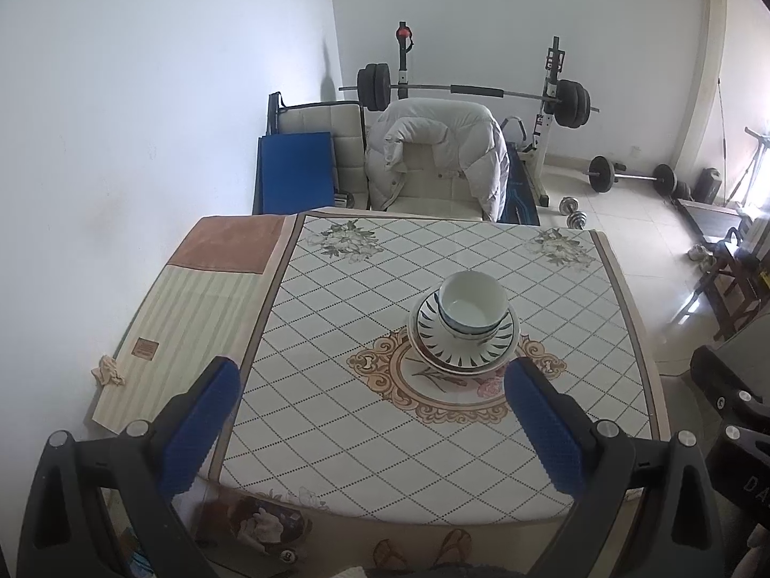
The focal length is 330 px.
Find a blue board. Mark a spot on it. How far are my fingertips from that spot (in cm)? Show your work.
Where the fingertips would meet: pixel (369, 349), depth ≈ 13.1 cm
Blue board: pixel (294, 161), depth ≈ 121.8 cm
Forward = object depth - fingertip depth = 121.8 - 13.1 = 108.7 cm
Right of the fingertips ≈ -29.2 cm
Down from the fingertips ≈ -43.5 cm
Straight-line distance = √(forward² + right² + down²) = √(108.7² + (-29.2)² + (-43.5)²) = 120.7 cm
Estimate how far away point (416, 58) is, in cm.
191.3
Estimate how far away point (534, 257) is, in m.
0.69
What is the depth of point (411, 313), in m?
0.57
